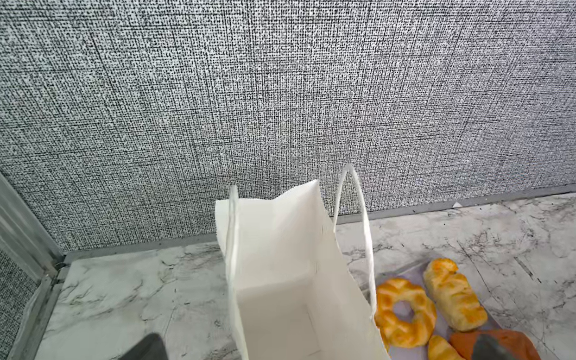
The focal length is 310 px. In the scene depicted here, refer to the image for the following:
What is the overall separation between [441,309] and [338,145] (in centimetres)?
31.0

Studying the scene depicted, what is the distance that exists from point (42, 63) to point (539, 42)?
2.385 feet

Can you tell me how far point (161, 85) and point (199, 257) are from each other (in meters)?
0.290

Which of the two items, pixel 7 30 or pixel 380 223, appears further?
pixel 380 223

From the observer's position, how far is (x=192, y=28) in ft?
1.322

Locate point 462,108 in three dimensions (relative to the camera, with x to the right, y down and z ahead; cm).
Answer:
(32.7, -12.4, 54.7)

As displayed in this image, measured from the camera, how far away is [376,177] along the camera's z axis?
0.625 meters

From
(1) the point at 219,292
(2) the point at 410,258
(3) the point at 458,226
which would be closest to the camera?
(1) the point at 219,292

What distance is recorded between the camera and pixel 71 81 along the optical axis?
42.5 cm

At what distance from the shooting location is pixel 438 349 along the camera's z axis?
43.6 cm

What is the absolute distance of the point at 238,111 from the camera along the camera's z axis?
1.609 feet

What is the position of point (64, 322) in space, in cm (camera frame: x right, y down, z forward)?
(-33.7, 20.3, 51.0)

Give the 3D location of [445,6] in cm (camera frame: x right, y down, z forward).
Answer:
(22.8, -23.4, 42.3)

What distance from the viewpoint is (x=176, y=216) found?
61.3 cm

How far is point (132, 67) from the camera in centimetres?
42.5

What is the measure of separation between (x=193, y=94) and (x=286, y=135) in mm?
159

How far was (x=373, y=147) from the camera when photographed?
1.898ft

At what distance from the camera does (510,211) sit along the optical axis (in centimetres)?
64.6

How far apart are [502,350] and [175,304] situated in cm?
52.2

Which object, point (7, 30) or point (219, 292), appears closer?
point (7, 30)

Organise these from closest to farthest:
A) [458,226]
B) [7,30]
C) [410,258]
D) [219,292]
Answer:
[7,30]
[219,292]
[410,258]
[458,226]

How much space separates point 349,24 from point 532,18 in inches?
11.76

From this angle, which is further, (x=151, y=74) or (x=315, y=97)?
(x=315, y=97)
